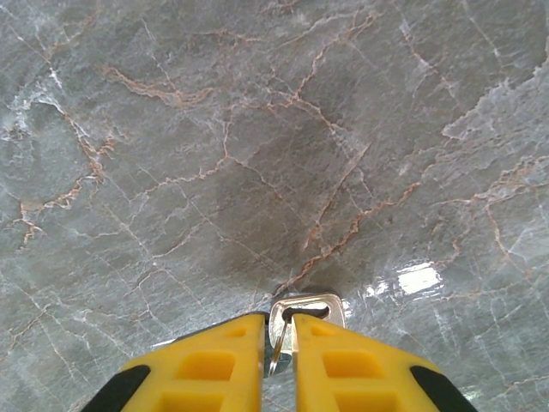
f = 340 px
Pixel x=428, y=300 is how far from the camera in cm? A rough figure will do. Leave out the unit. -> 10
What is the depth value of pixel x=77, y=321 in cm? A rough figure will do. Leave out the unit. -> 12
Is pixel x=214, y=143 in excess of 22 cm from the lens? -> Nope.
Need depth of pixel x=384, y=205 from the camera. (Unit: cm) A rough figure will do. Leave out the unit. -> 10
